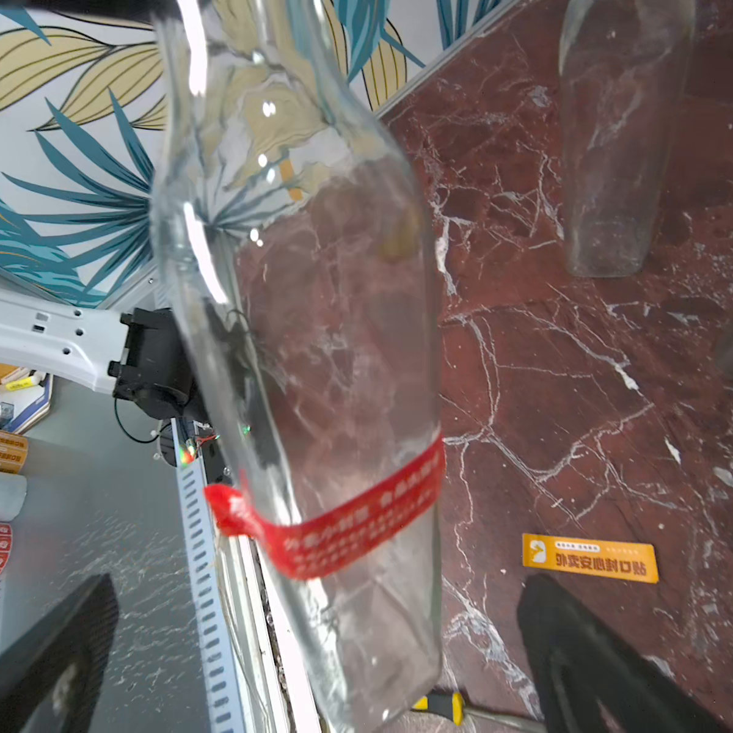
Input: what's the in-plane offset to the bottle near (623,39) from the tool tip's line
No need to be exact.
Output: 141 mm to the right, then 127 mm up
Input: In the left-right direction, how far is the orange label near (623,561) from the fingers? No need to be exact.
Output: 203 mm to the right
Input: find the forward offset of the orange label near (623,561) from the fingertips along the gripper's pointing direction
No need to be exact.
Output: roughly 127 mm
Input: How much more must the gripper move forward for its fingers to be level with the bottle near (623,39)? No need to be exact.
Output: roughly 170 mm
